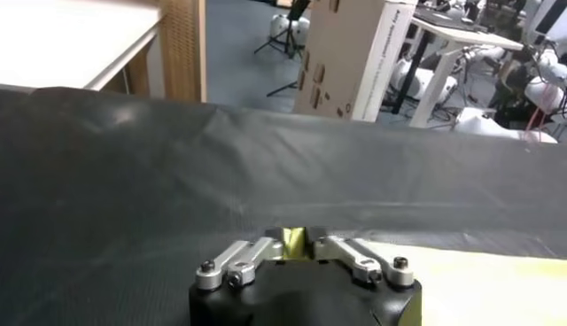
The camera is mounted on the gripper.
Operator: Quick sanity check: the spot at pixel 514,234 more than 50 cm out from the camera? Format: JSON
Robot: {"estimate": false}
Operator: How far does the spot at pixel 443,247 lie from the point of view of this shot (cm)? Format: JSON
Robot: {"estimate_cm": 24.5}
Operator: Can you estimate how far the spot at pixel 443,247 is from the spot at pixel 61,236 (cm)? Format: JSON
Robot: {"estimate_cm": 29.2}
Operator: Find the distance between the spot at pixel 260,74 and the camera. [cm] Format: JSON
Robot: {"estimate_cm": 261.5}
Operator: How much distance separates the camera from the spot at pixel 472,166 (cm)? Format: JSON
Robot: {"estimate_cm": 35.6}
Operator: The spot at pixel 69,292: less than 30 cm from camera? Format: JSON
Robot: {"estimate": true}
